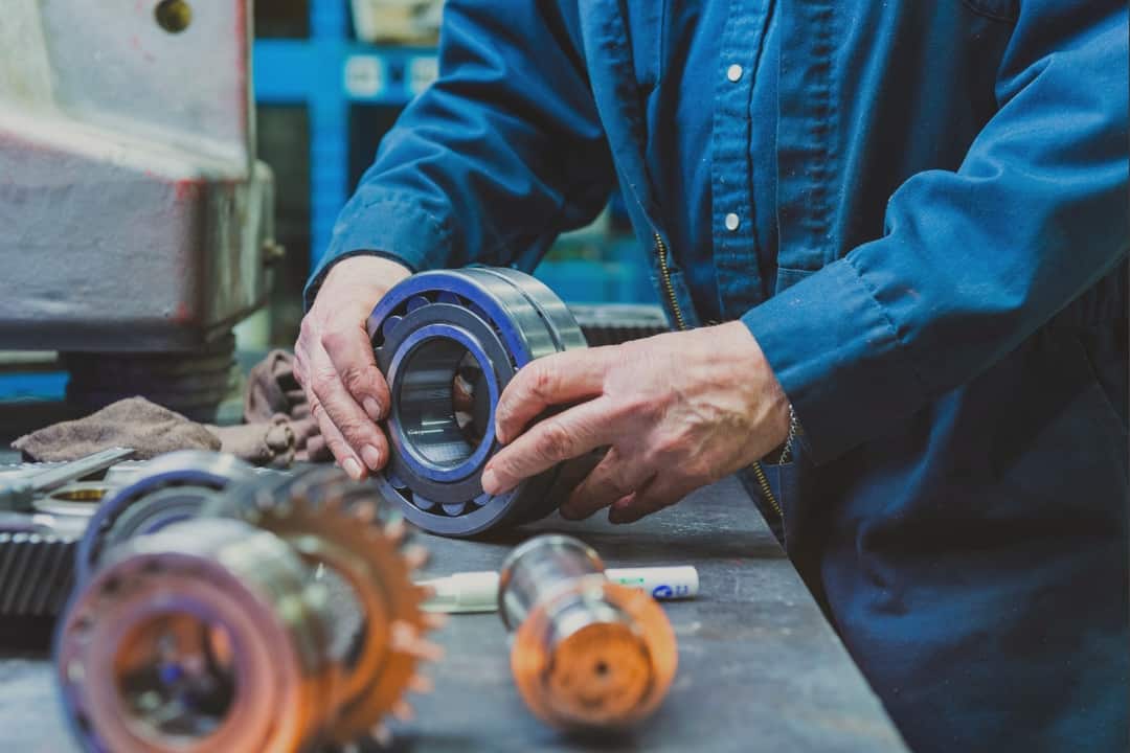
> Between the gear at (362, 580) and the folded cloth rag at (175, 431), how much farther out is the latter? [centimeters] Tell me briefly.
Something like 41.7 cm.
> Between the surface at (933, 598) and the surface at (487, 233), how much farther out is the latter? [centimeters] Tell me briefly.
Something like 21.6 cm.
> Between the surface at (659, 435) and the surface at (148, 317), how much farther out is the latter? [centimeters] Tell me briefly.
Something like 21.5 cm.
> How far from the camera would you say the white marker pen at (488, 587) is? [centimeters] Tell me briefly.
Maybe 92.6 cm.
